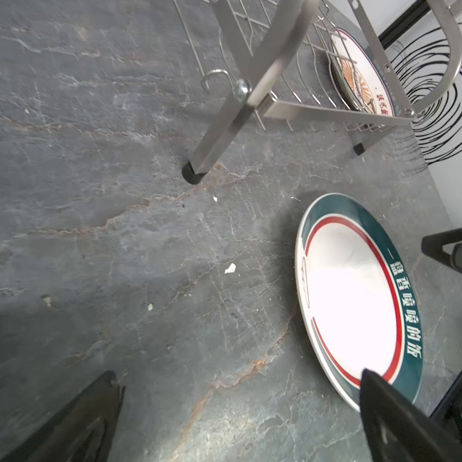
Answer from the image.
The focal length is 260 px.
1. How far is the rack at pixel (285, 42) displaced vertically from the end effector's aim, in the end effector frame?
up: 107 millimeters
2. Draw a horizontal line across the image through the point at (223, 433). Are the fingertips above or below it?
above
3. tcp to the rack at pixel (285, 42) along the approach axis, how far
about 76 millimeters
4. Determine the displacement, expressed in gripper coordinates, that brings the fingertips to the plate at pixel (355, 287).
right: 128 millimeters, down: 89 millimeters, forward: 167 millimeters
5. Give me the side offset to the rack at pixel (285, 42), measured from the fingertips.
right: 21 millimeters
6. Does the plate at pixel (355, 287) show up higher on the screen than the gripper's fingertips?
yes
